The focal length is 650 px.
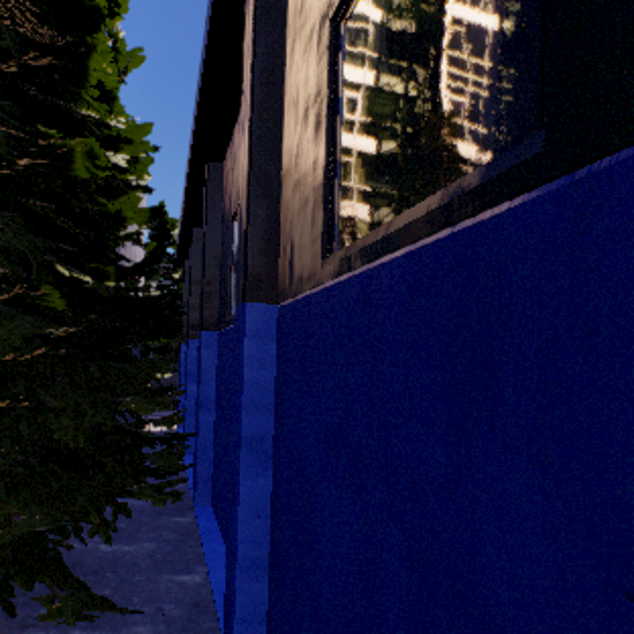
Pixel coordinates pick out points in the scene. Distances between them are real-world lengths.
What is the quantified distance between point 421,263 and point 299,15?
5.75 m

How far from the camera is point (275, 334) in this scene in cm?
914

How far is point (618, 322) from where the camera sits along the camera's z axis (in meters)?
2.37

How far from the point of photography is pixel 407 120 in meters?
4.89

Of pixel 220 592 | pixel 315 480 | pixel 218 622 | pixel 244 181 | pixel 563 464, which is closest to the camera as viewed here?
pixel 563 464

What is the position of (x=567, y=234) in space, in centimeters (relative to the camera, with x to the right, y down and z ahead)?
(100, -32, 269)

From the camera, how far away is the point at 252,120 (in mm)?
9255

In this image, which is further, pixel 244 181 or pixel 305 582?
pixel 244 181

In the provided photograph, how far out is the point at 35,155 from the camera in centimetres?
912

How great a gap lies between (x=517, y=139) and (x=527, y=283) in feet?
2.78

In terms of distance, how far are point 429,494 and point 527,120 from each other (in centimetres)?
211

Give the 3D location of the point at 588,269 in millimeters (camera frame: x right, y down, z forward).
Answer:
(1025, -177, 2550)

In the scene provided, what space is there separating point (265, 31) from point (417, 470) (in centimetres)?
745

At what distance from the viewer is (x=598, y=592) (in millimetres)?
2374

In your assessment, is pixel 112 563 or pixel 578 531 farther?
pixel 112 563

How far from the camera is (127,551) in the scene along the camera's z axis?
45.3 feet

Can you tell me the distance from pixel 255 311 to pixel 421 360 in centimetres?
526

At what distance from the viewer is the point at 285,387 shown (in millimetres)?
8335

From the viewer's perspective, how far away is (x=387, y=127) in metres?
5.33

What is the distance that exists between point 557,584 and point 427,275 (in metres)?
1.97

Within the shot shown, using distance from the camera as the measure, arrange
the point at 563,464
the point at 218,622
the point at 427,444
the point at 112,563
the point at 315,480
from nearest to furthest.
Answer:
1. the point at 563,464
2. the point at 427,444
3. the point at 315,480
4. the point at 218,622
5. the point at 112,563

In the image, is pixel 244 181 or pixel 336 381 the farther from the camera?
pixel 244 181

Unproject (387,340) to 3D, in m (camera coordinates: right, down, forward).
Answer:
(0.49, 0.18, 4.69)
